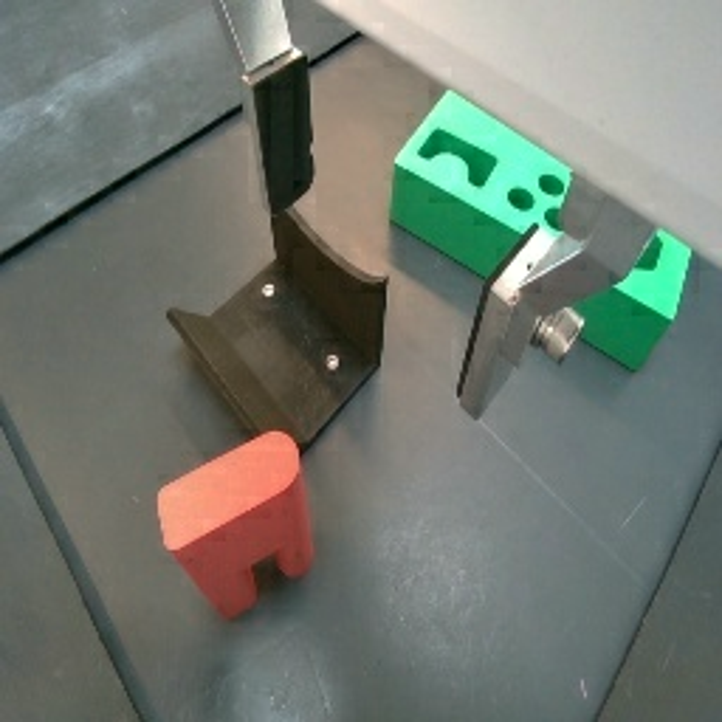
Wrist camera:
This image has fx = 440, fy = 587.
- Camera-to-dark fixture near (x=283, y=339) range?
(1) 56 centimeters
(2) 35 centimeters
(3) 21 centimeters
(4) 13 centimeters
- 2
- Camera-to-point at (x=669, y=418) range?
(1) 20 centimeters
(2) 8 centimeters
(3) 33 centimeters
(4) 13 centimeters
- 3
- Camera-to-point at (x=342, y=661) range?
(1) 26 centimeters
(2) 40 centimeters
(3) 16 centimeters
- 1
